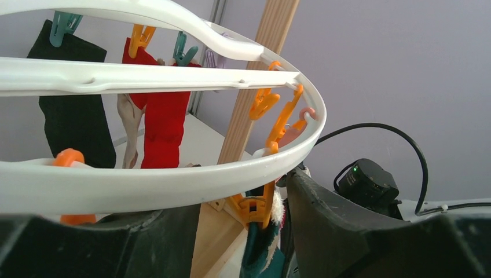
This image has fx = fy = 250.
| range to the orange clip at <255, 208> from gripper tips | 1 inch. |
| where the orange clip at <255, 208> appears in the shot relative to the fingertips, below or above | Below. |
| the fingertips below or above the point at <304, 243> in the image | Above. |
